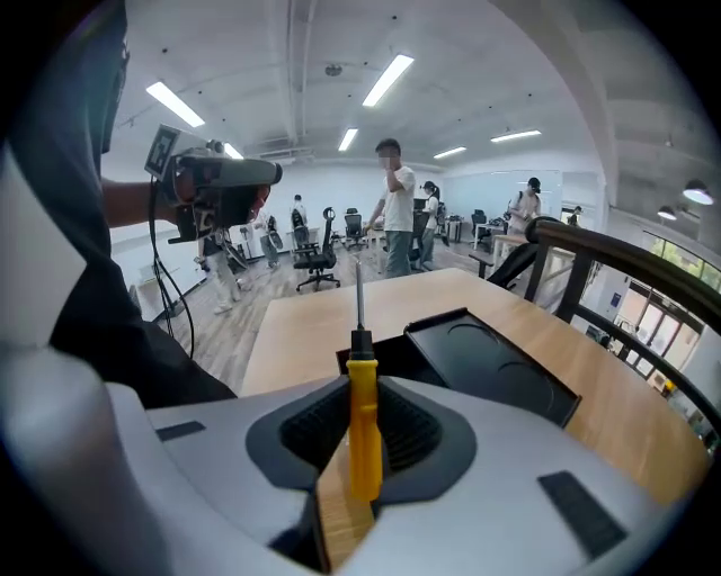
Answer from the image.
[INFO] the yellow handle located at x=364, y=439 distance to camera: 0.09 meters
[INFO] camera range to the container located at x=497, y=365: 0.18 meters
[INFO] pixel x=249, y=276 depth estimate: 3.26 meters
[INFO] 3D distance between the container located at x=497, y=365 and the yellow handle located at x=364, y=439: 0.20 meters
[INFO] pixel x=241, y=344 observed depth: 1.40 meters
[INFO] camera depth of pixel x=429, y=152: 4.60 meters
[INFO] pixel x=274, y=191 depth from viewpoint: 4.13 meters
